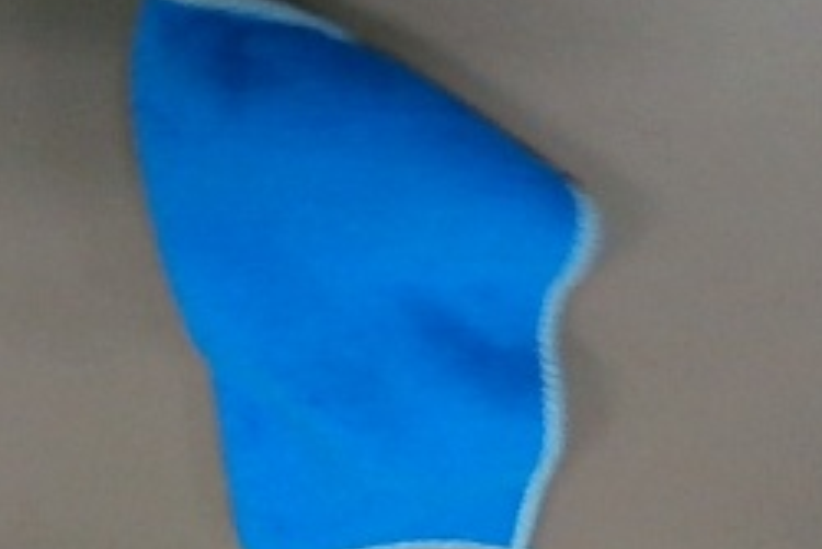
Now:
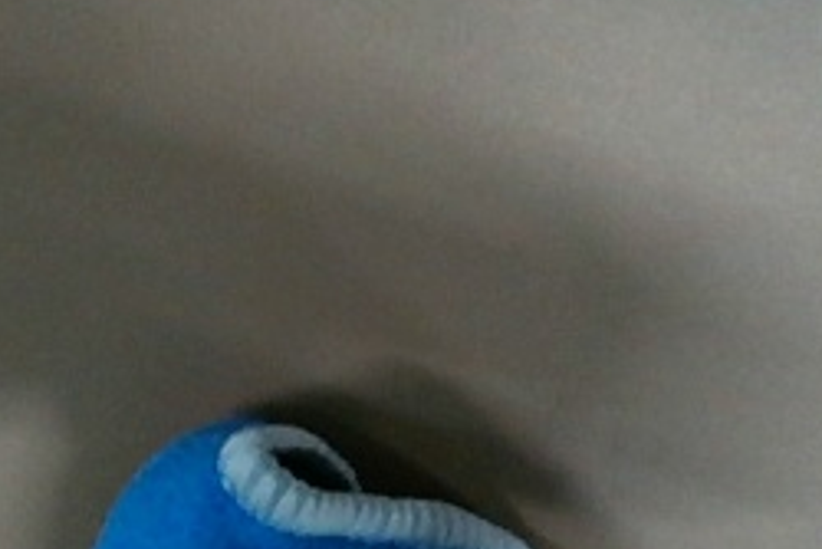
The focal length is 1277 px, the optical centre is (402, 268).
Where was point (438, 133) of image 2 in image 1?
out of view
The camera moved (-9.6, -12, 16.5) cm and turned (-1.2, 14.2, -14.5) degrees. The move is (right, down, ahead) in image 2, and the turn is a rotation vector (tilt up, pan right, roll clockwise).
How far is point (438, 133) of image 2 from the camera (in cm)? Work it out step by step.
Match in image 1: out of view, so can't triangulate
Depth ≈ 13.4 cm
